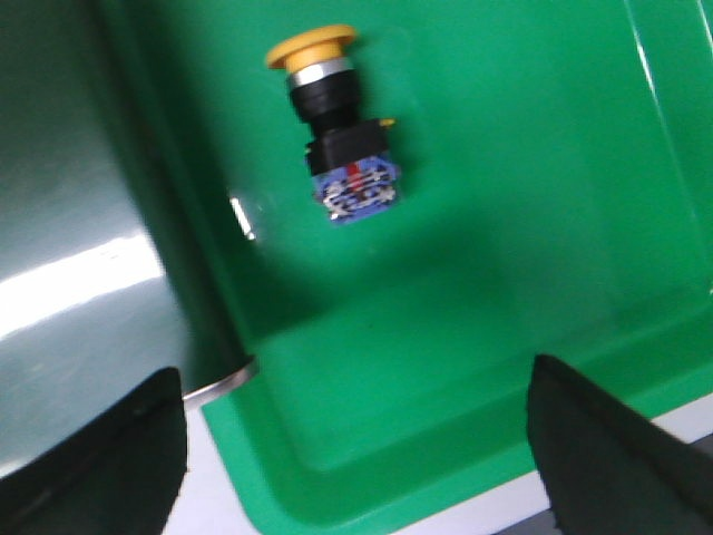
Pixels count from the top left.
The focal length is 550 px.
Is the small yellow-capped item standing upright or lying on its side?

Lying on its side

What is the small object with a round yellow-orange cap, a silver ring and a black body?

It looks like a push-button switch.

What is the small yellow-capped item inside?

It is inside a green tray.

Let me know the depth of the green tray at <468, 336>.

The distance between the lens and the green tray at <468, 336> is 26.4 centimetres.

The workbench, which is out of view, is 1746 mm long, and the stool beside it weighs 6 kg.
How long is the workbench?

The workbench is 1746 mm long.

